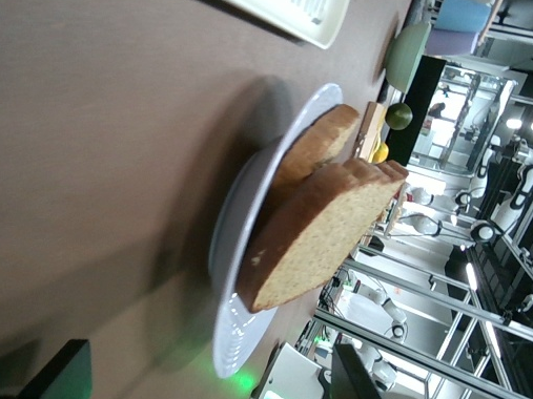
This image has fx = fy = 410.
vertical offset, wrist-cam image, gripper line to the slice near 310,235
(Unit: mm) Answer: Up by 42 millimeters.
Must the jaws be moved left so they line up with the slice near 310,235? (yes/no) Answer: No.
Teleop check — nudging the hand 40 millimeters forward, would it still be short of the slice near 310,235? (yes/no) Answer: Yes.
